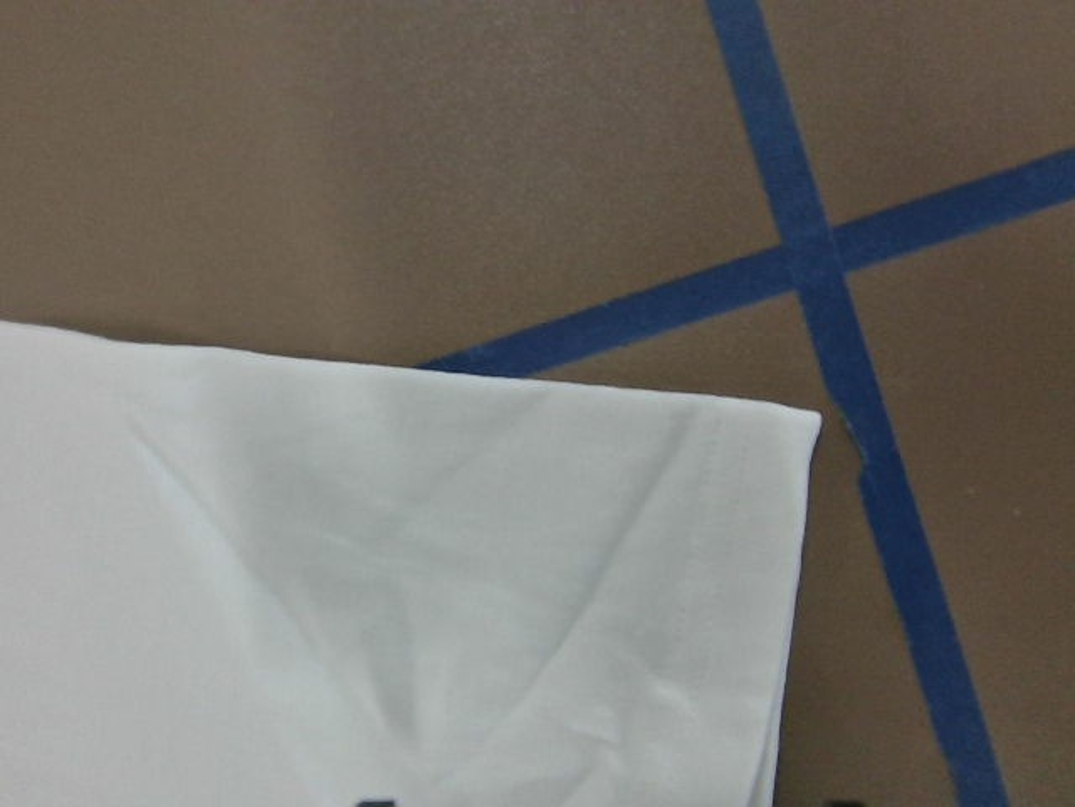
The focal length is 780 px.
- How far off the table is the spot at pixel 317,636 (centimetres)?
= 0.0
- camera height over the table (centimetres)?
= 17.0
